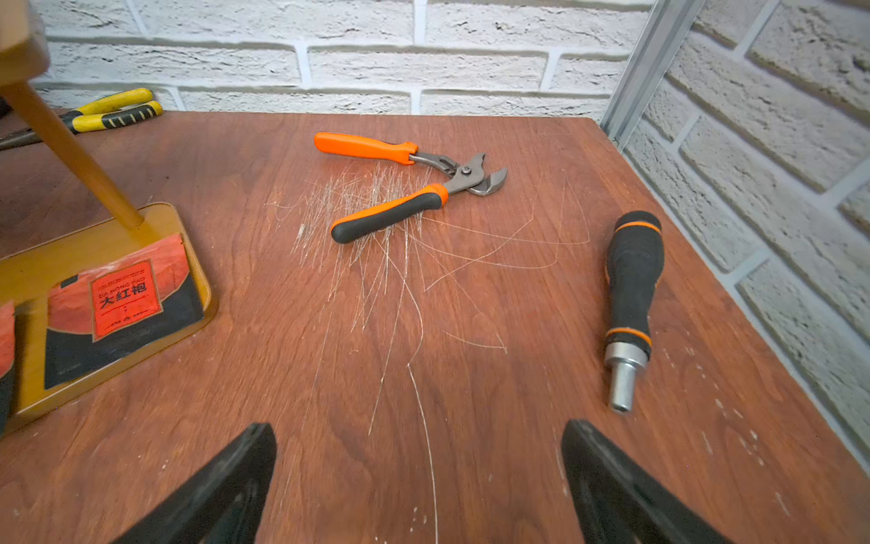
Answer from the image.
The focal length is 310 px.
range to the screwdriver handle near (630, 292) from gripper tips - 18.3 cm
